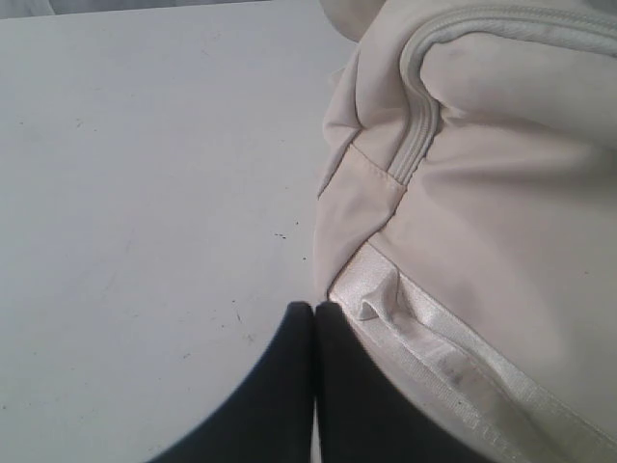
Comparing the point at (86,14) with the point at (261,157), the object at greater depth is the point at (86,14).
Measured from the camera, the point at (450,126) is 24.3 cm away.
In the depth comparison of the point at (312,347) and the point at (518,253), the closer one is the point at (312,347).
Of the point at (200,285) and the point at (376,379), the lower depth value goes to the point at (376,379).
The straight-line distance between the point at (376,379) and the point at (86,14) is 73.9 cm.
A string stretched from the point at (312,347) to the point at (261,157) would measure 32.5 cm.
